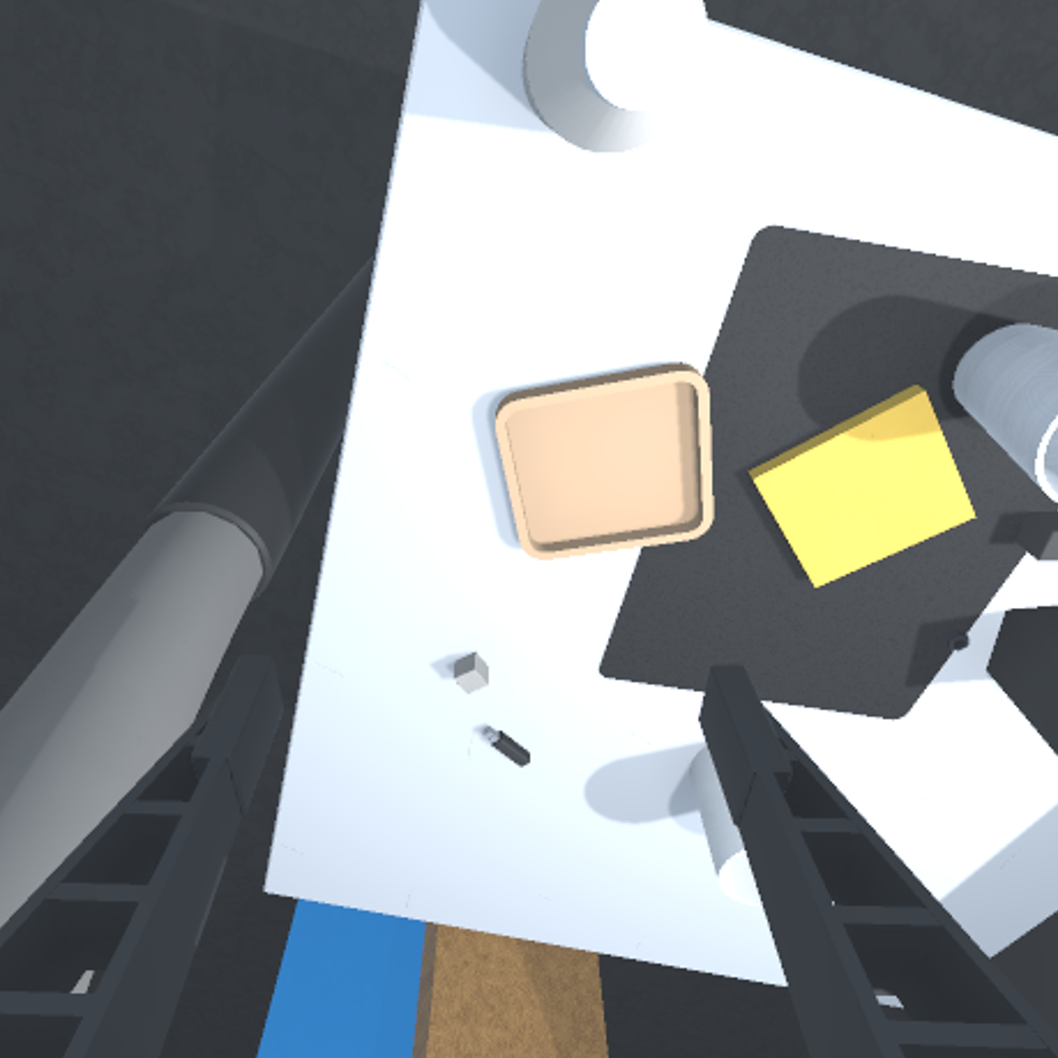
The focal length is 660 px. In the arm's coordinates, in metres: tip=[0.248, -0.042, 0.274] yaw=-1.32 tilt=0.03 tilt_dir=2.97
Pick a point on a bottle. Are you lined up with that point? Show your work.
Bottle: at (618, 47)
Going straight down, the gripper lands at: (502, 310)
Error right in the image ≈ 0.029 m
Error up in the image ≈ 0.113 m
Image right, in the arm's axes = (cos(yaw), sin(yaw)) = (cos(-1.32), sin(-1.32)) = (0.248, -0.969)
Image up, in the arm's axes = (-sin(yaw), cos(yaw)) = (0.969, 0.248)
Move = error right × image right + error up × image up = 0.029 × (0.248, -0.969) + 0.113 × (0.969, 0.248) = (0.117, 0.000) m
Goal = tip + move = (0.248, -0.042) + (0.117, 0.000) = (0.365, -0.042) m
Length of the move = √(0.117² + 0.000²) = 0.117 m
Lined up (within 0.02 m)? 0.117 ≥ 0.02, so no
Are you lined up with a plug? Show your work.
Plug: at (508, 745)
Going straight down, the gripper lands at: (502, 310)
Error right in the image ≈ 0.012 m
Error up in the image ≈ -0.357 m
Image right, in the arm's axes = (cos(yaw), sin(yaw)) = (cos(-1.32), sin(-1.32)) = (0.248, -0.969)
Image up, in the arm's axes = (-sin(yaw), cos(yaw)) = (0.969, 0.248)
Move = error right × image right + error up × image up = 0.012 × (0.248, -0.969) + (-0.357) × (0.969, 0.248) = (-0.343, -0.100) m
Goal = tip + move = (0.248, -0.042) + (-0.343, -0.100) = (-0.095, -0.142) m
Length of the move = √((-0.343)² + (-0.100)²) = 0.357 m
Lined up (within 0.02 m)? 0.357 ≥ 0.02, so no
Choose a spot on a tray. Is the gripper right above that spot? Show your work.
Tray: at (609, 462)
Going straight down, the gripper lands at: (502, 310)
Error right in the image ≈ 0.069 m
Error up in the image ≈ -0.093 m
Image right, in the arm's axes = (cos(yaw), sin(yaw)) = (cos(-1.32), sin(-1.32)) = (0.248, -0.969)
Image up, in the arm's axes = (-sin(yaw), cos(yaw)) = (0.969, 0.248)
Move = error right × image right + error up × image up = 0.069 × (0.248, -0.969) + (-0.093) × (0.969, 0.248) = (-0.073, -0.090) m
Goal = tip + move = (0.248, -0.042) + (-0.073, -0.090) = (0.175, -0.132) m
Length of the move = √((-0.073)² + (-0.090)²) = 0.116 m
Lined up (within 0.02 m)? 0.116 ≥ 0.02, so no
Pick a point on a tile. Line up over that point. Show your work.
Tile: at (865, 487)
Going straight down, the gripper lands at: (502, 310)
Error right in the image ≈ 0.226 m
Error up in the image ≈ -0.103 m
Image right, in the arm's axes = (cos(yaw), sin(yaw)) = (cos(-1.32), sin(-1.32)) = (0.248, -0.969)
Image up, in the arm's axes = (-sin(yaw), cos(yaw)) = (0.969, 0.248)
Move = error right × image right + error up × image up = 0.226 × (0.248, -0.969) + (-0.103) × (0.969, 0.248) = (-0.044, -0.245) m
Goal = tip + move = (0.248, -0.042) + (-0.044, -0.245) = (0.204, -0.287) m
Length of the move = √((-0.044)² + (-0.245)²) = 0.249 m
Lined up before the move (within 0.02 m)? 0.249 ≥ 0.02, so no
